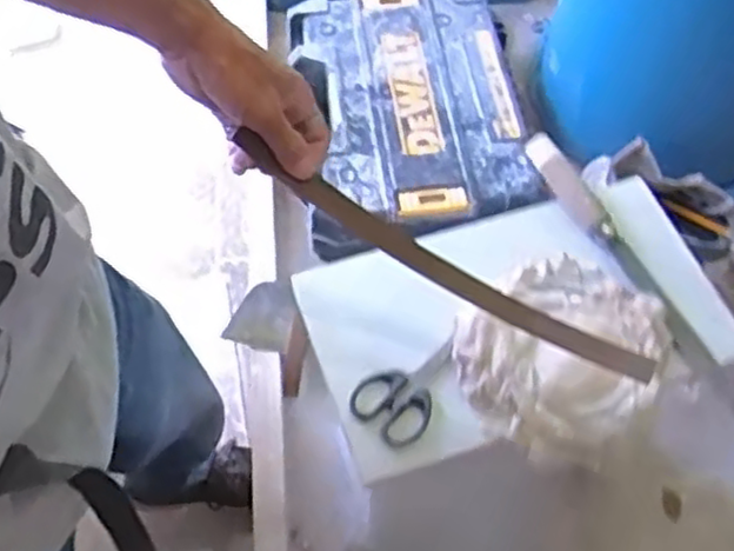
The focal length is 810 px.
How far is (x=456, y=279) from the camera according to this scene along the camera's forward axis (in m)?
0.600

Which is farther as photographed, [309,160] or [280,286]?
[280,286]

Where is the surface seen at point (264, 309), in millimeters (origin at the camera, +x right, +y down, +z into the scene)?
(-131, 43, 1024)

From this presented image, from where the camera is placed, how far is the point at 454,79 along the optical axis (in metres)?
1.153

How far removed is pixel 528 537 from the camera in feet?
3.032

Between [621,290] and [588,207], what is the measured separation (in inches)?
3.37

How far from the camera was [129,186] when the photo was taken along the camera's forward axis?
1.670 meters

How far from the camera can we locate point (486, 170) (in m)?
1.062

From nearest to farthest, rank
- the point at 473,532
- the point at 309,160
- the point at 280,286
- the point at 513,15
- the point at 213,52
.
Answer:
the point at 213,52, the point at 309,160, the point at 473,532, the point at 280,286, the point at 513,15

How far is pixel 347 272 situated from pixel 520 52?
82.8cm

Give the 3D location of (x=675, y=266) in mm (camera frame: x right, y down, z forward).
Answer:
(279, -8, 725)

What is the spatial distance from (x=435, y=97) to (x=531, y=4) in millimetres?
384

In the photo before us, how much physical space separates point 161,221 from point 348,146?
727mm

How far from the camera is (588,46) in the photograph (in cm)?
111.7

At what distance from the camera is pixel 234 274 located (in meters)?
1.532

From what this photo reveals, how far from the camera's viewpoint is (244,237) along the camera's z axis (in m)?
1.656

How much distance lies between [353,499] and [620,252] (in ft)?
1.504

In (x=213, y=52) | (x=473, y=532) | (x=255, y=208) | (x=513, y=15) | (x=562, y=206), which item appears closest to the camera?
(x=213, y=52)

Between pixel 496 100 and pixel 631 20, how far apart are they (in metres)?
0.200

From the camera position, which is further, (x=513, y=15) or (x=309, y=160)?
(x=513, y=15)

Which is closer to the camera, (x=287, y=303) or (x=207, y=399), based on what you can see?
(x=207, y=399)

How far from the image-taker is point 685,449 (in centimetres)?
103.6

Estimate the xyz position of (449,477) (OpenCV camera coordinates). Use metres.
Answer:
(0.099, 0.240, 0.958)
